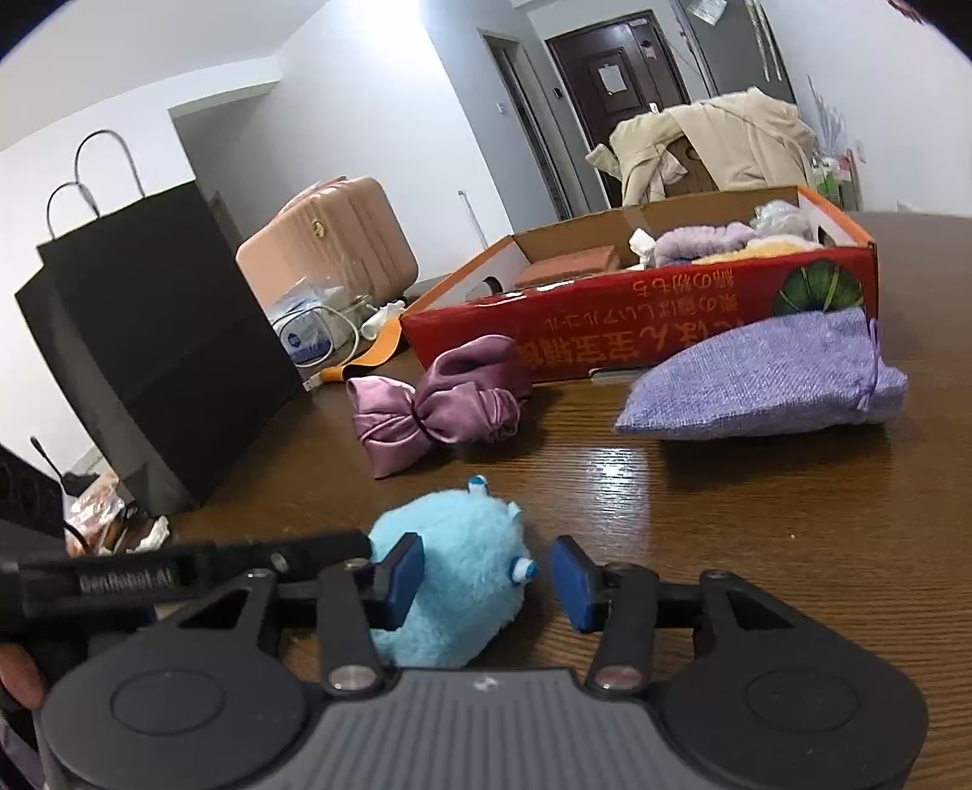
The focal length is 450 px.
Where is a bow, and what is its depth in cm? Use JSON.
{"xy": [438, 408], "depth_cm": 25.6}
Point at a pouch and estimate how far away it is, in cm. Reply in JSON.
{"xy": [766, 383], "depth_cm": 16.3}
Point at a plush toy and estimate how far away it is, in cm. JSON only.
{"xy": [456, 566], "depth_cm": 13.4}
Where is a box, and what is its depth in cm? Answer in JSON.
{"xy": [638, 335], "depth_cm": 25.3}
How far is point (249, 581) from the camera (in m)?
0.083
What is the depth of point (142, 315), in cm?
34.4
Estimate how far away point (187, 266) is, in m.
0.404
